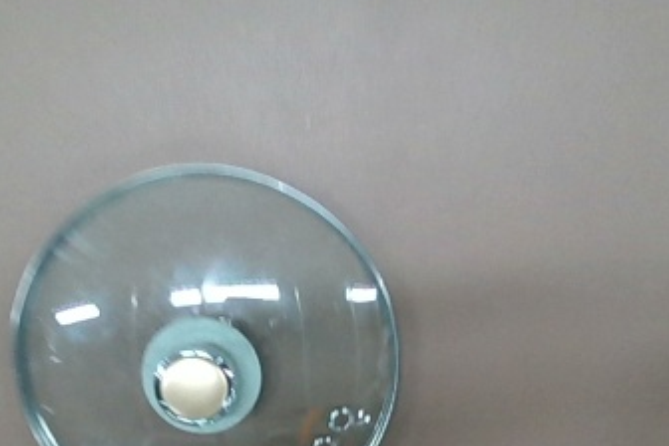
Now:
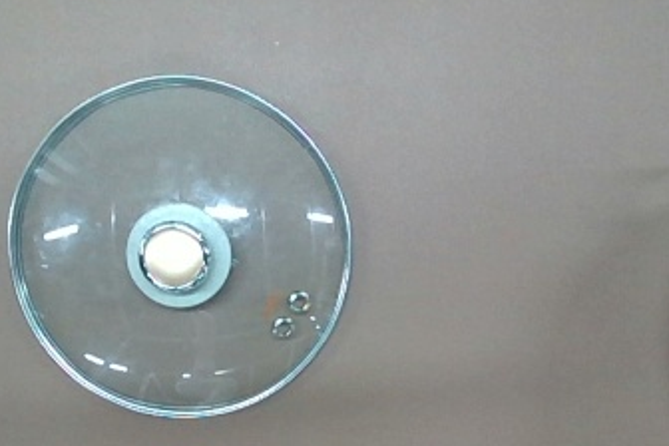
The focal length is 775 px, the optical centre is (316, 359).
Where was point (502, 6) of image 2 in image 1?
[576, 67]
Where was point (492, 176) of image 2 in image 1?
[564, 266]
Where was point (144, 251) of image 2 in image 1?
[161, 377]
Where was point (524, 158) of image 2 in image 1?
[602, 244]
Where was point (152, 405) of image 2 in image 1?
out of view
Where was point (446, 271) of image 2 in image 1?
[510, 376]
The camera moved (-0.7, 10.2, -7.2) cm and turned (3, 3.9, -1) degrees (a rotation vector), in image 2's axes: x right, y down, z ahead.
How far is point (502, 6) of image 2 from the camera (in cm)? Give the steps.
Same point in image 1: (576, 67)
Lens distortion: small
Without the rotation = (576, 67) rotated by (-3, -3.9, 1) degrees = (519, 122)
Shift in y = 122 − 6 = 116 px
Pixels from centre = 122 − 359 = -237 px
Depth = (focal length × move down − pixels from centre × move ahead) / shift = (775 × 10.2 − (-237) × (-7.2)) / 116 = (7905 − 1706.4) / 116 = 6198.6 / 116 = 53.4 cm
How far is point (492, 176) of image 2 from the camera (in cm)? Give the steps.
Same point in image 1: (564, 266)
Lens distortion: small
Without the rotation = (564, 266) rotated by (-3, -3.9, 1) degrees = (507, 312)
Shift in y = 312 − 176 = 136 px
Pixels from centre = 312 − 359 = -47 px
Depth = (focal length × move down − pixels from centre × move ahead) / shift = (775 × 10.2 − (-47) × (-7.2)) / 136 = (7905 − 338.4) / 136 = 7566.6 / 136 = 55.6 cm
